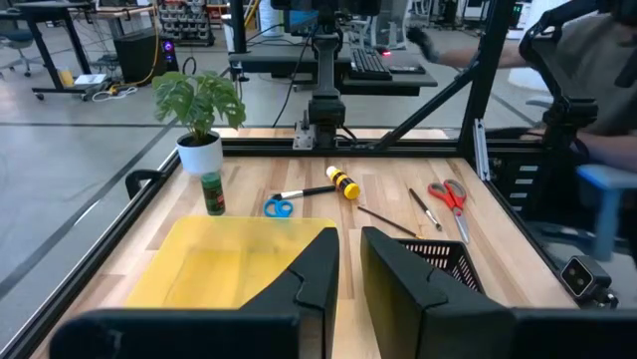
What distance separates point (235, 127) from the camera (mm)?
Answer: Approx. 675 millimetres.
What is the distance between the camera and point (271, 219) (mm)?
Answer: Approx. 515 millimetres.
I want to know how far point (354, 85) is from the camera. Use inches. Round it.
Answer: Approx. 48 inches.
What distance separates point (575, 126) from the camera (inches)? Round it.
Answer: Approx. 31 inches.
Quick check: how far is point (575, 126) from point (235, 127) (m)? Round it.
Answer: Approx. 0.80 metres.
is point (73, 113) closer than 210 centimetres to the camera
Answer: No.
